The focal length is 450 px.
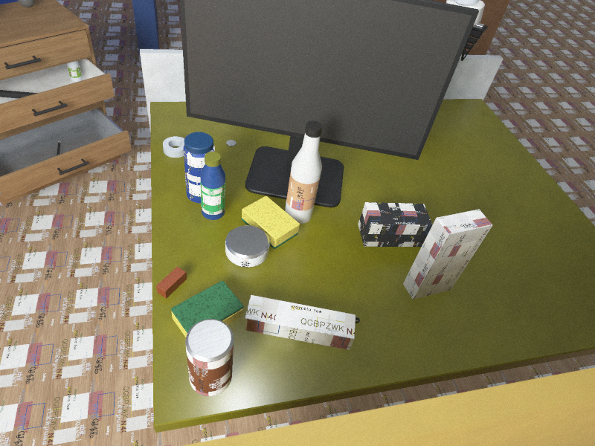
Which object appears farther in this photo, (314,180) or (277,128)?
(277,128)

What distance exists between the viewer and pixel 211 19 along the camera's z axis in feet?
2.696

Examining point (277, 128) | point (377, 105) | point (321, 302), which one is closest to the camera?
point (321, 302)

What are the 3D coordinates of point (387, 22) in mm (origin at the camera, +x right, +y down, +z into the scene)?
(158, -350, 783)

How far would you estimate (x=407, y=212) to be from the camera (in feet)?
3.041

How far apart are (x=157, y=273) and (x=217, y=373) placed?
27.2cm

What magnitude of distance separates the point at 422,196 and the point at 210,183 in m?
0.513

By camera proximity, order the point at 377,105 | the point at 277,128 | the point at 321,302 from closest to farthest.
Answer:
1. the point at 321,302
2. the point at 377,105
3. the point at 277,128

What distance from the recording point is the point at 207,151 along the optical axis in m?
0.871

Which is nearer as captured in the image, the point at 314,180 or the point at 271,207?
the point at 314,180

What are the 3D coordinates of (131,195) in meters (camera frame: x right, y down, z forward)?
(-0.678, -0.114, 1.829)

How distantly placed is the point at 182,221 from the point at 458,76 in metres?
0.961

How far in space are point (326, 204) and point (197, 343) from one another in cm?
48.3

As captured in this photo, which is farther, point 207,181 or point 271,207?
point 271,207

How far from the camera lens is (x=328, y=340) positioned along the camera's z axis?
29.75 inches

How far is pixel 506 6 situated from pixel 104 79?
5.372 feet

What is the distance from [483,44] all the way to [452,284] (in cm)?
152.8

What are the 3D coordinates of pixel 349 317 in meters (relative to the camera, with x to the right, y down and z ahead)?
(0.090, 0.162, 0.769)

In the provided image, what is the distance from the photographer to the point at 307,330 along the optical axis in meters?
0.743

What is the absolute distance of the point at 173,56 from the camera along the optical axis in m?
1.128

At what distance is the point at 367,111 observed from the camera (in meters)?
0.911

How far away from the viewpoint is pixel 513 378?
4.851ft

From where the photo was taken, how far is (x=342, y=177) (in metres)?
1.073
